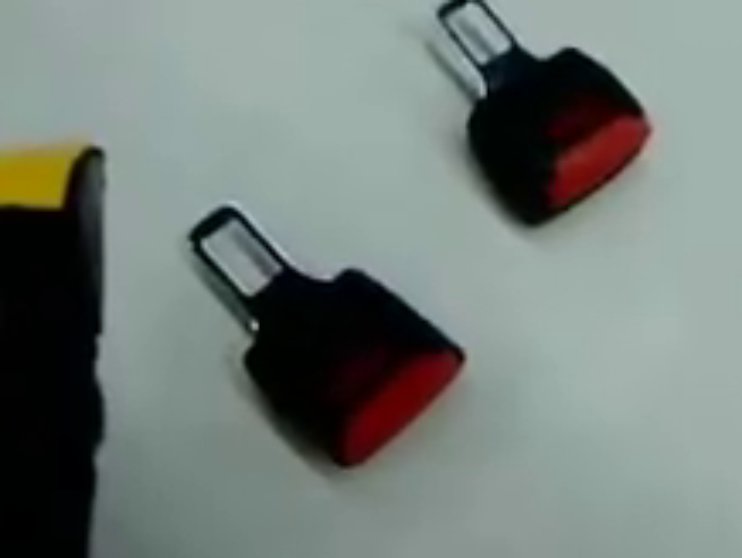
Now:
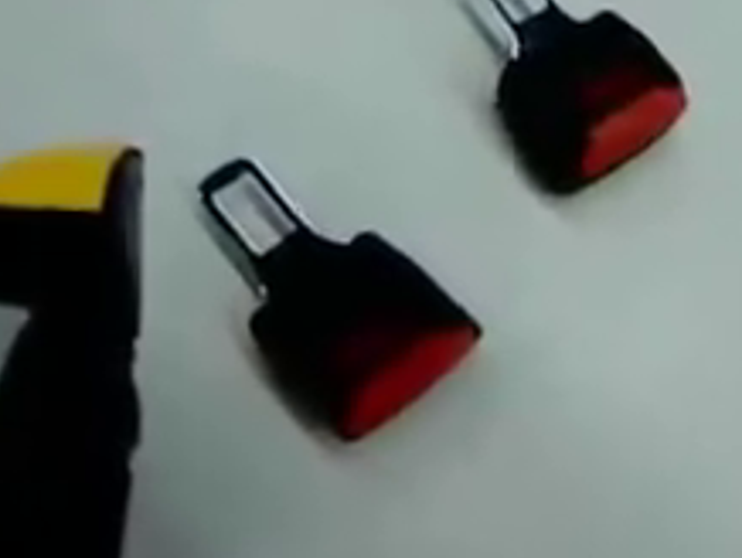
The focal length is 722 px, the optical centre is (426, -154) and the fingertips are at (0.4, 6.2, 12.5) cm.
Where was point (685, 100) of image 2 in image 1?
[649, 128]
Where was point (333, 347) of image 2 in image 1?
[325, 379]
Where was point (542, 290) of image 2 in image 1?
[521, 316]
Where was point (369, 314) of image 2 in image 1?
[356, 346]
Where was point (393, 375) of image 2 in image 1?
[383, 403]
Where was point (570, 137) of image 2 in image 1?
[538, 170]
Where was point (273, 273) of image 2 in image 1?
[263, 312]
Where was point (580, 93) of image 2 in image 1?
[546, 127]
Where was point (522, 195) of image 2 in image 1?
[496, 227]
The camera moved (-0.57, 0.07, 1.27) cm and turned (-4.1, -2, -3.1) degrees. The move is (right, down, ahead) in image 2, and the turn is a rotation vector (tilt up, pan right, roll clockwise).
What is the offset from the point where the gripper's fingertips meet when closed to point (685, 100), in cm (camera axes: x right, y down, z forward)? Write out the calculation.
Same point in image 1: (649, 128)
Lens distortion: too large to triangulate
Depth by eye ≈ 21.4 cm
Right of the camera ≈ 8.4 cm
Down from the camera ≈ 8.3 cm
Offset = (right, down, depth) − fingertips = (8.4, 8.3, 21.4) − (0.4, 6.2, 12.5) = (8.0, 2.1, 8.9) cm
Between the fingers? no
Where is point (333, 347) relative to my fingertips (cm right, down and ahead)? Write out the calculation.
Same point in image 1: (325, 379)
Lens distortion: too large to triangulate
Depth by eye ≈ 15.0 cm
Right of the camera ≈ -2.4 cm
Down from the camera ≈ 12.7 cm
Offset = (right, down, depth) − fingertips = (-2.4, 12.7, 15.0) − (0.4, 6.2, 12.5) = (-2.8, 6.5, 2.5) cm
Between the fingers? no
